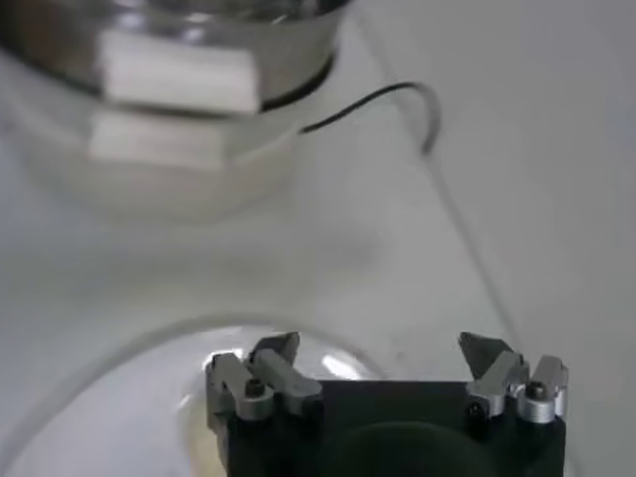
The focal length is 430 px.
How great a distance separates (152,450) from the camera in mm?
299

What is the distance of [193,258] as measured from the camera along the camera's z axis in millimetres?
351

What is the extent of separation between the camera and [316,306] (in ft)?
1.153

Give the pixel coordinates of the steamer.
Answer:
(162,78)

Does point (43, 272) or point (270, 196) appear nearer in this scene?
point (43, 272)

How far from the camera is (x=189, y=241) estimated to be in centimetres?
35.7

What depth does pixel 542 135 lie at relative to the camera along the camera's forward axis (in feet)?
1.504

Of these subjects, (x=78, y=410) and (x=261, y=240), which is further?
(x=261, y=240)

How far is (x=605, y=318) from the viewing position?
1.317 feet

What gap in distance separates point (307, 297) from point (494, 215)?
215mm

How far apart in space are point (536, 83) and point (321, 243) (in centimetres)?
32.4

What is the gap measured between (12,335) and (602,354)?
1.630 feet

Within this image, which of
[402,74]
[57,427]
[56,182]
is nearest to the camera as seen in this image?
[57,427]

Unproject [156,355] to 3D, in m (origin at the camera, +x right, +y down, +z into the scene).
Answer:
(-0.116, 0.085, 0.320)

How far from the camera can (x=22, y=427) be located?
0.296 meters

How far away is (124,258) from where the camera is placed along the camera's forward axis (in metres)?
0.344

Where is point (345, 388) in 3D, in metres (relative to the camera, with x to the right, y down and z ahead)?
(0.011, 0.056, 0.159)

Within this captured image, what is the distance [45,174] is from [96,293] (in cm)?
10.8
